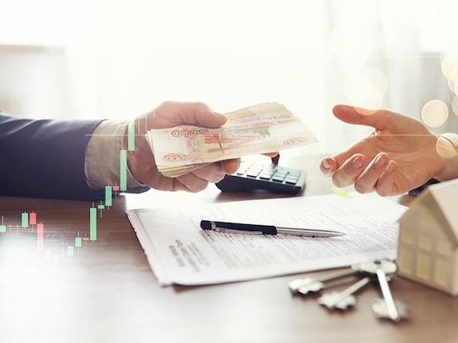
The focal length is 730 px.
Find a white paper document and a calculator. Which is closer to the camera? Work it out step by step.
White paper document: at (266, 253), depth ~ 67.3 cm
Calculator: at (263, 178), depth ~ 93.8 cm
Comparison: 67.3 < 93.8
Closer: white paper document
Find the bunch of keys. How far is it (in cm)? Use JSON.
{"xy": [347, 294], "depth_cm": 59.2}
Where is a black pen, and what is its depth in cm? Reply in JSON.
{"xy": [263, 228], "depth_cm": 72.3}
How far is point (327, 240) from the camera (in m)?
0.712
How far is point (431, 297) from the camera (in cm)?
59.5
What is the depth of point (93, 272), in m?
0.640
